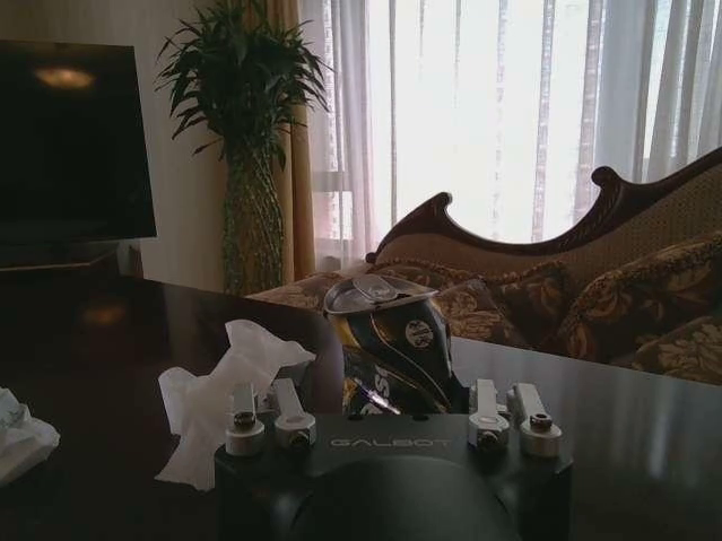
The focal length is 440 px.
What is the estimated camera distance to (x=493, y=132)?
81.40 inches

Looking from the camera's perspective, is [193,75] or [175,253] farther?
[175,253]

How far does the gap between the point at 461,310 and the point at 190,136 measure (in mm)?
2056

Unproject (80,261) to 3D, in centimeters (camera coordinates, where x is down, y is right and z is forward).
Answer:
(-4.4, -134.2, 208.7)

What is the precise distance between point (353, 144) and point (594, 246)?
1525 mm

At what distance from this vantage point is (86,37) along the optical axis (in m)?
2.310

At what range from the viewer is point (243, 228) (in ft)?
7.098

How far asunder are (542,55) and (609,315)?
1.290 meters

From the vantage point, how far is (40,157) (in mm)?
2043

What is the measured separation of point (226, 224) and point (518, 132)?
141.6cm

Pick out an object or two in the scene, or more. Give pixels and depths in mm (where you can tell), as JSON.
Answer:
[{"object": "can", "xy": [389, 343]}, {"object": "larger tissue", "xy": [219, 396], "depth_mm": 250}]

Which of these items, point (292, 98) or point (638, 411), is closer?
point (638, 411)

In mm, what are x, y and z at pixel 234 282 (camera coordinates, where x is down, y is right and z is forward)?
(61, -621, 2165)

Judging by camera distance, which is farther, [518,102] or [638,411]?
[518,102]

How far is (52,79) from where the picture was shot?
200.4 cm

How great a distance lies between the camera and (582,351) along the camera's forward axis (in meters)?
1.154

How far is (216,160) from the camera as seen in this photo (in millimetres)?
2745

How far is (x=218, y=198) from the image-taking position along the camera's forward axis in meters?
2.796
